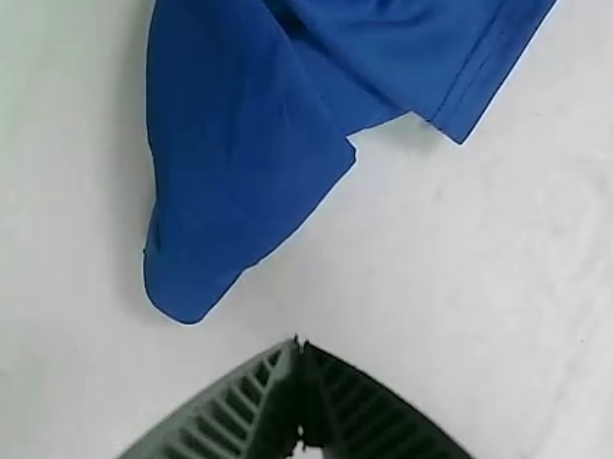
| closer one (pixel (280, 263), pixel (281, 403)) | Pixel (281, 403) |
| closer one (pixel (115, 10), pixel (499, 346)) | Pixel (499, 346) |
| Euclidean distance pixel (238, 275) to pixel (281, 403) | 178 millimeters |
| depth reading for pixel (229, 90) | 255 millimeters |
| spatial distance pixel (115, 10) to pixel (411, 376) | 226 millimeters |
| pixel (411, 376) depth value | 284 millimeters |
